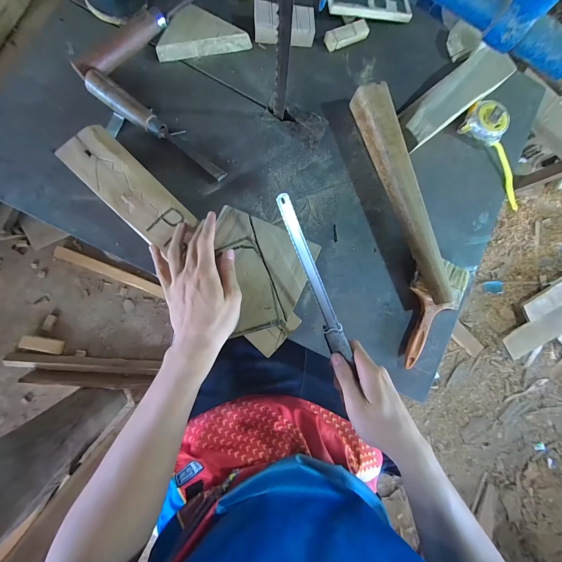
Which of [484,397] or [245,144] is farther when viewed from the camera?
[484,397]

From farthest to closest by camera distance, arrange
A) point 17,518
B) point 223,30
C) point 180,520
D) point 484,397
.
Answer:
point 484,397 > point 17,518 > point 223,30 > point 180,520

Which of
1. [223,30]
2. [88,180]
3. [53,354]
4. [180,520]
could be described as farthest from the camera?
[53,354]

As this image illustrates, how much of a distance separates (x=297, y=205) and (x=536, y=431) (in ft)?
5.750

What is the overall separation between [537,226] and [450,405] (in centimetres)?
105.1

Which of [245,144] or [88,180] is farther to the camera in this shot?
[245,144]

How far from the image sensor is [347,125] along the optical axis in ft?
1.453

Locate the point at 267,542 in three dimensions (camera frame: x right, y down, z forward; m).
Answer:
(-0.013, 0.243, 0.242)

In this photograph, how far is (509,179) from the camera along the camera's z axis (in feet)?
1.555

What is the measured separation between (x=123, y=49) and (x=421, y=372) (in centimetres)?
66.6

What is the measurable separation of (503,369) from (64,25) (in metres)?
1.878

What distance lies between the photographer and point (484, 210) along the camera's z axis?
465mm

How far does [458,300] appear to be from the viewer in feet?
1.420

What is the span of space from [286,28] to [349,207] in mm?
300

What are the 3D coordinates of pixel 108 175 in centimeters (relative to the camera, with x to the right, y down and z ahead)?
(-23.3, -14.2, 35.2)

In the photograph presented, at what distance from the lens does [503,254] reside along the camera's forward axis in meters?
1.368

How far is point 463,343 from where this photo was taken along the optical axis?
1.282 m

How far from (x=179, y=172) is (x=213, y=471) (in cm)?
42.6

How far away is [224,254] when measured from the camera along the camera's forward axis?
13.07 inches

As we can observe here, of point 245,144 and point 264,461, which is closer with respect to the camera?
point 264,461

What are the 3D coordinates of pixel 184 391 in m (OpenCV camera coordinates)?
(-0.102, 0.117, 0.276)

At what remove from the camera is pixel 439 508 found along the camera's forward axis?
276 millimetres

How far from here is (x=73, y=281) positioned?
1007mm
